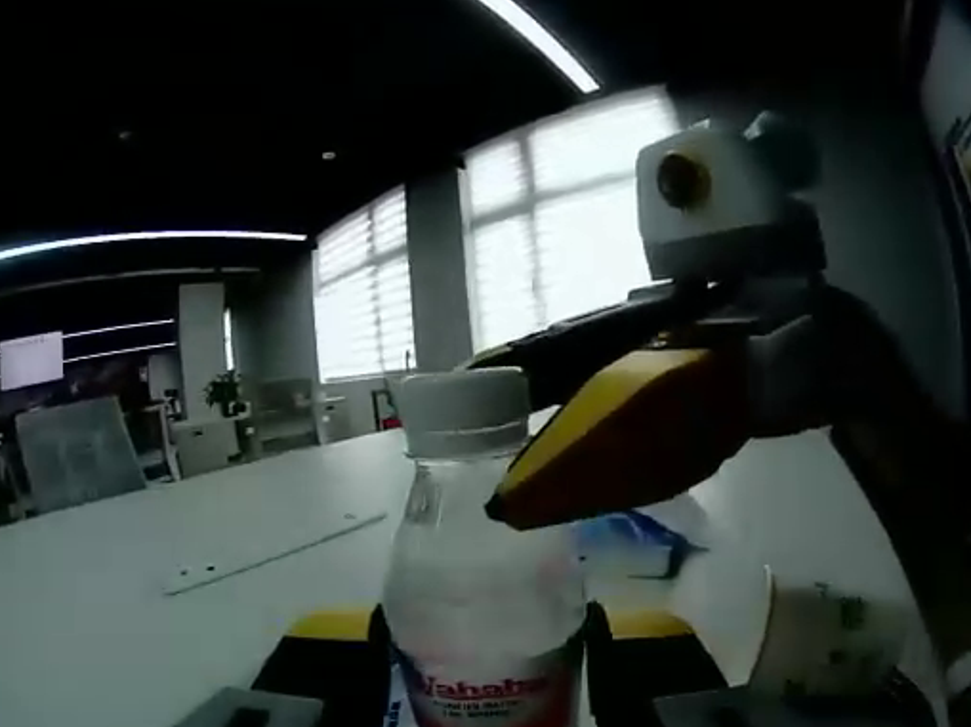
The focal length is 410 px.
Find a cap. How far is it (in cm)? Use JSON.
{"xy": [464, 413], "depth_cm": 8.2}
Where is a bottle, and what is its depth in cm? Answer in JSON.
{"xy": [481, 598], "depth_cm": 8.0}
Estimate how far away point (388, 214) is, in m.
3.36
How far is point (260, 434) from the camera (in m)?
2.29
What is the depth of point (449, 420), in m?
0.08
